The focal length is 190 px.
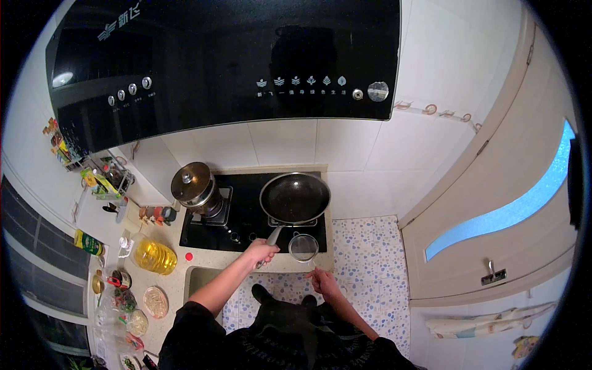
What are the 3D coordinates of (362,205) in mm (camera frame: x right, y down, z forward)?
(635, 220, 1625)

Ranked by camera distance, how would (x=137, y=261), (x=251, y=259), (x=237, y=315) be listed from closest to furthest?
(x=251, y=259), (x=137, y=261), (x=237, y=315)

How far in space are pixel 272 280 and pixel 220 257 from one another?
78.7 centimetres

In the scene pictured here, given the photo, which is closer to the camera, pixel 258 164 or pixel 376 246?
pixel 258 164

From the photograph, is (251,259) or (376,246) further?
(376,246)

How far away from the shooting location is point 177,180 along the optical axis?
0.763 metres

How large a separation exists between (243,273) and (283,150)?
0.632 meters

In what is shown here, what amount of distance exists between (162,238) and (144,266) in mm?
230

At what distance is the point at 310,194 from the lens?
0.836 metres

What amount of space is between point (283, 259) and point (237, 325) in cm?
99.4

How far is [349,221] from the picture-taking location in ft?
5.703

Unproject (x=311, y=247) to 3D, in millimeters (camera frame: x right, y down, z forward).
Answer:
(67, 221, 600)

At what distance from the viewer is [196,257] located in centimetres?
82.0

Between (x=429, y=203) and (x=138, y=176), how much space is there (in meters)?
1.851

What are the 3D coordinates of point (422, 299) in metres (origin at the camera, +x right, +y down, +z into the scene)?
(1.133, 1.028, 1.108)

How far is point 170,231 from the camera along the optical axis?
0.892m

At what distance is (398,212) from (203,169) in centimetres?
173.4

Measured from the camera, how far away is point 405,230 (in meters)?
1.523

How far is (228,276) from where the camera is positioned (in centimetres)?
45.4

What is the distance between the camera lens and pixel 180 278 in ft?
2.458

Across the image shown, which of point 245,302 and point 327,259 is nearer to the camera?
point 327,259

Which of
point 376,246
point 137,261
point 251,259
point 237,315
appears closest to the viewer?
point 251,259

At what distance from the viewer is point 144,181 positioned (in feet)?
2.478
